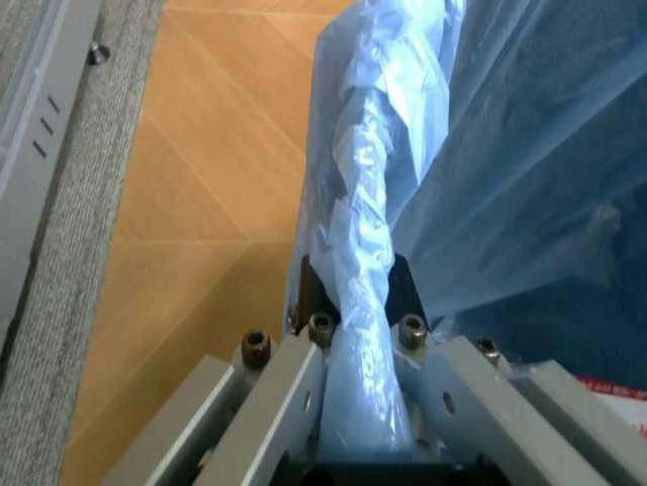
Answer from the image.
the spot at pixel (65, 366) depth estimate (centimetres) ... 40
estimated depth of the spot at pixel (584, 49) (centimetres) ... 15
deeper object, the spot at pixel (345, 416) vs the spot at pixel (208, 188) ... spot at pixel (208, 188)
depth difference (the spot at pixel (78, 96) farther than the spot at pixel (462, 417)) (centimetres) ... 48
